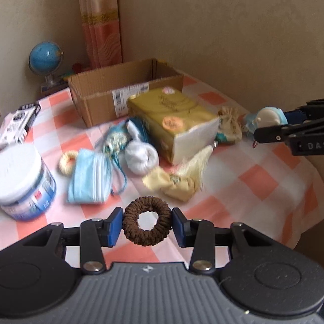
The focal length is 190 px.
<question>How far away does the gold tissue pack near (174, 120) sit from the point where this was shot, in centimeters? Round it.</question>
<answer>27 centimetres</answer>
<question>depth check: the folded blue face mask near (90, 182) beyond the open cardboard box near (110, 92)?</question>
<answer>no</answer>
<question>depth of the white-lidded jar near (20, 184)
[centimeters] Round it.</question>
<answer>17 centimetres</answer>
<question>How far back from the lens is the black-and-white carton near (19, 125), in centimeters? Round it.</question>
<answer>33 centimetres</answer>
